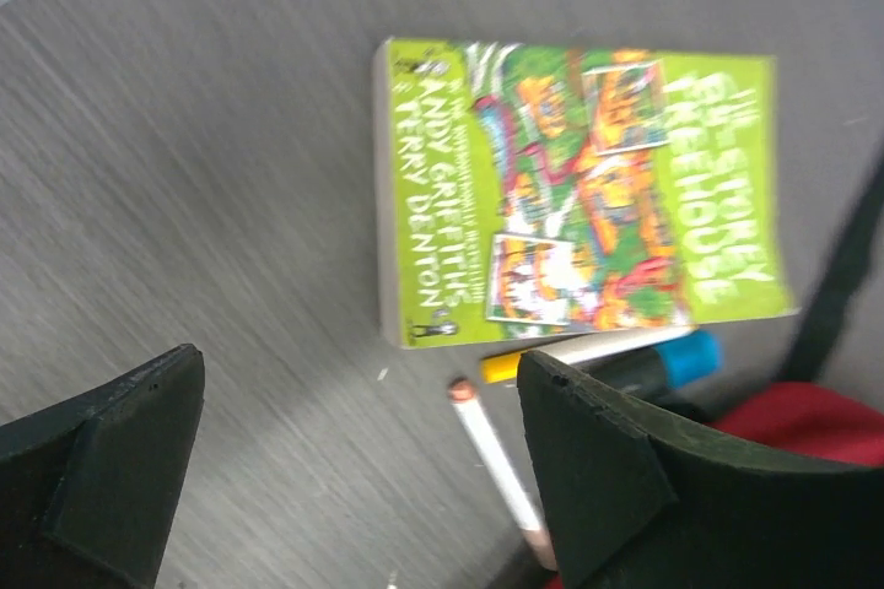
(1) Quick one: is the black strap at pixel 847,270 leftward of the tool tip? Return a boolean.
Solution: false
(2) Would moving the gripper 24 cm in its pointing direction leave it still before the black strap at pixel 847,270? Return a boolean.
Solution: false
